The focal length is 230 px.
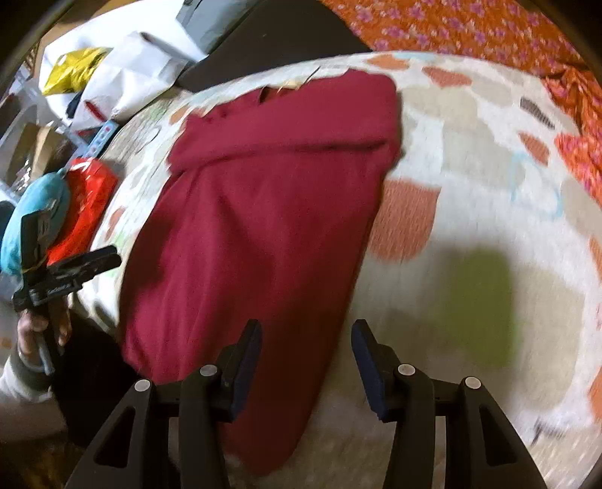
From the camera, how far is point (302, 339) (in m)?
0.172

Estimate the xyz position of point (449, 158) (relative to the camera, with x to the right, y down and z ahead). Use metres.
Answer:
(0.159, -0.117, 0.196)

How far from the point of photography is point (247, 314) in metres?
0.194

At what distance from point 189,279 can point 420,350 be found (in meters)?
0.232

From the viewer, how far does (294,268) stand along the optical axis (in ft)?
0.642

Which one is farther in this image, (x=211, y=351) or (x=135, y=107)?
(x=135, y=107)

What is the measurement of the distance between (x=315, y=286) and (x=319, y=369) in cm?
6.5

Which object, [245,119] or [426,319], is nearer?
[426,319]

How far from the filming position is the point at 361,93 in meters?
0.224

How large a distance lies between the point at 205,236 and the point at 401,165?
8.87 inches

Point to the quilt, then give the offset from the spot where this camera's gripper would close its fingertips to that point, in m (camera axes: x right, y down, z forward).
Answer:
[470,210], offset (0.154, -0.089, 0.041)

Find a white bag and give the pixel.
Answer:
[127, 75]

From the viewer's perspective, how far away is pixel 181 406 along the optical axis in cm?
5.6

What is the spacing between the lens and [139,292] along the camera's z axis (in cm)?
27.0

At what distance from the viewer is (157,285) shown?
0.845 ft

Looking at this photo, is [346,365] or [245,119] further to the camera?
[245,119]

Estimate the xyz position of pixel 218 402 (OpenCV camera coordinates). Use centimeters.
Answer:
(-2.8, 4.5, 6.4)

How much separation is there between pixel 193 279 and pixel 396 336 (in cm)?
20.4

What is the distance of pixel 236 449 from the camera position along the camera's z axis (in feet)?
0.489

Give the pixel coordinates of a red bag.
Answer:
(87, 203)
